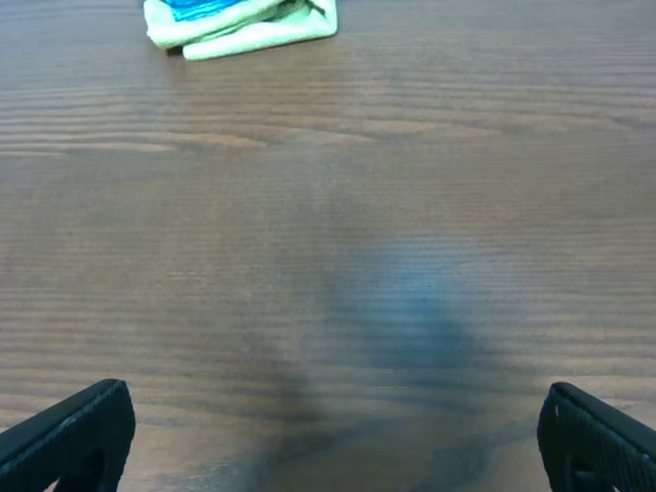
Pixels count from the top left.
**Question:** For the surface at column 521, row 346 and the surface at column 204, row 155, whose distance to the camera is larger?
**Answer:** the surface at column 204, row 155

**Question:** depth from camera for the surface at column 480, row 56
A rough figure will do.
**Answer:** 356 millimetres

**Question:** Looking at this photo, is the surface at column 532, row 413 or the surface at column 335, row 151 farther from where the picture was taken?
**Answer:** the surface at column 335, row 151

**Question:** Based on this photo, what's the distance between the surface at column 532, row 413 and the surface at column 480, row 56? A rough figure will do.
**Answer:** 280 millimetres

